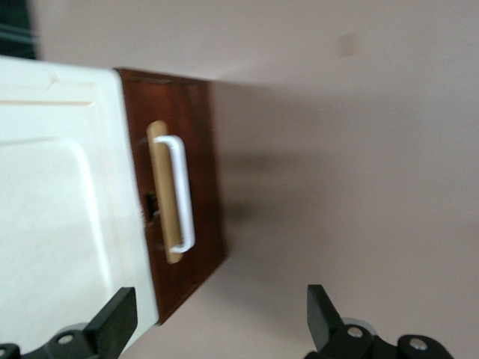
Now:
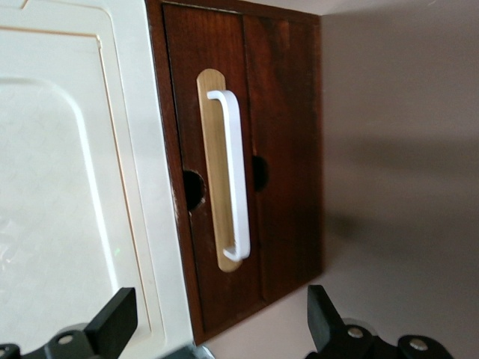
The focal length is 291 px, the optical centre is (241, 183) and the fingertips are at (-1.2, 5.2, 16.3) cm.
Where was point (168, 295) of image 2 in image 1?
[141, 288]
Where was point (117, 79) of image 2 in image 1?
[105, 131]
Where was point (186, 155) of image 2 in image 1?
[147, 181]
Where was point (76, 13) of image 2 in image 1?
[81, 88]
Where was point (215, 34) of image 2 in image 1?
[157, 97]
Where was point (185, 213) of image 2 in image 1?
[149, 223]
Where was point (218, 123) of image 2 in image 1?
[165, 157]
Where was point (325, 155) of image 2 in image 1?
[220, 172]
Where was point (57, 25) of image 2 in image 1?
[70, 97]
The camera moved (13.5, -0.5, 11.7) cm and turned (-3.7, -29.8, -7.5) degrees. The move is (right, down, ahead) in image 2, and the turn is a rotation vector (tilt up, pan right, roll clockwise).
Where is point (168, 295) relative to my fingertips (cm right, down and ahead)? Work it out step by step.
Same point in image 1: (141, 288)
Lens distortion: small
Corrected for the turn = (141, 288) rotated by (3.7, 29.8, 7.5) degrees = (286, 259)
Parallax in x = 286 - 168 = 118 px
Pixels from centre = 286 - 241 = 45 px
Depth = (focal length × move right - pixels from centre × move ahead) / parallax = (291 × 13.5 - 45 × 11.7) / 118 = (3928.5 - 526.5) / 118 = 3402 / 118 = 28.8 cm
Right of the camera = (x - centre x) × depth / focal length = (168 - 241) × 28.8 / 291 = -7.2 cm
Down from the camera = (y - centre y) × depth / focal length = (295 - 183) × 28.8 / 291 = 11.1 cm
From the fingertips = (right, down, depth) - fingertips = (-7.2, 11.1, 28.8) - (-1.2, 5.2, 16.3) = (-6.0, 5.9, 12.5) cm
If I closed now, would that point be between the fingertips? no
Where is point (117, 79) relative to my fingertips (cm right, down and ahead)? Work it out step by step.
Same point in image 1: (105, 131)
Lens distortion: small
Corrected for the turn = (105, 131) rotated by (3.7, 29.8, 7.5) degrees = (273, 110)
Parallax in x = 273 - 117 = 156 px
Pixels from centre = 273 - 241 = 32 px
Depth = (focal length × move right - pixels from centre × move ahead) / parallax = (291 × 13.5 - 32 × 11.7) / 156 = (3928.5 - 374.4) / 156 = 3554.1 / 156 = 22.8 cm
Right of the camera = (x - centre x) × depth / focal length = (117 - 241) × 22.8 / 291 = -9.7 cm
Down from the camera = (y - centre y) × depth / focal length = (79 - 183) × 22.8 / 291 = -8.1 cm
From the fingertips = (right, down, depth) - fingertips = (-9.7, -8.1, 22.8) - (-1.2, 5.2, 16.3) = (-8.5, -13.3, 6.5) cm
If I closed now, would that point be between the fingertips? no
